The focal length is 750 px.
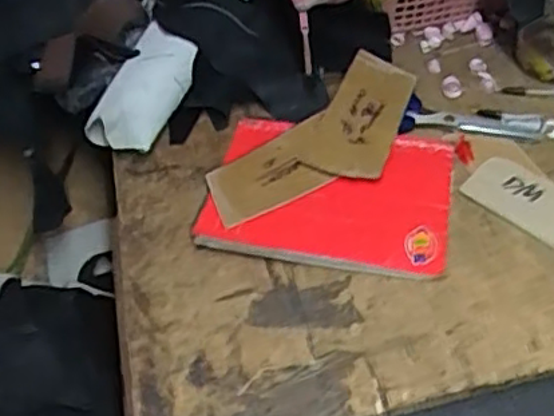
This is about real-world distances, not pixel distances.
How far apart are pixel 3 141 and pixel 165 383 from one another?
1.327 ft

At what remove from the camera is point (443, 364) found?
0.53 m

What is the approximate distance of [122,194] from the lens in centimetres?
68.6

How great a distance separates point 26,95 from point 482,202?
48.0 centimetres

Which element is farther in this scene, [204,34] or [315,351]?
[204,34]

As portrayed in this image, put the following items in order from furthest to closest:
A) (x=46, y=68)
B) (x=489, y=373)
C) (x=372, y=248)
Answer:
(x=46, y=68) > (x=372, y=248) > (x=489, y=373)

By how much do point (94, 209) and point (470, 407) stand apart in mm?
680

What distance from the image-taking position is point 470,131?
676mm

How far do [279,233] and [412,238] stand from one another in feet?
0.35

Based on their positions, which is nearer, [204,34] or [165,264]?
[165,264]

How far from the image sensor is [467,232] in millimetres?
606

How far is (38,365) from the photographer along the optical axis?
77.0 cm

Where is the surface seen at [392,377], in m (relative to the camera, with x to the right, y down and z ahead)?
(0.080, 0.117, 0.530)

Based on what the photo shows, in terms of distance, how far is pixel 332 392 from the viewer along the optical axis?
1.731 ft

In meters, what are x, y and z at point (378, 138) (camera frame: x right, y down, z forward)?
(0.090, -0.062, 0.669)

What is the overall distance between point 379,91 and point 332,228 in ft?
0.55

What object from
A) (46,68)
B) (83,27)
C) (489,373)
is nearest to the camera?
(489,373)

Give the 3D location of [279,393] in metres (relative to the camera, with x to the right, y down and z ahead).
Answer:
(0.002, 0.127, 0.533)

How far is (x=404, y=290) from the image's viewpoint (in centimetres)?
57.4

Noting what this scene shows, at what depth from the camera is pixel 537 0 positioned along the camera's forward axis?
647 millimetres

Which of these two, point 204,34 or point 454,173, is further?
point 204,34

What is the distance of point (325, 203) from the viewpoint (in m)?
0.63

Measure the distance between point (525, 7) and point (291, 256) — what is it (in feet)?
0.99
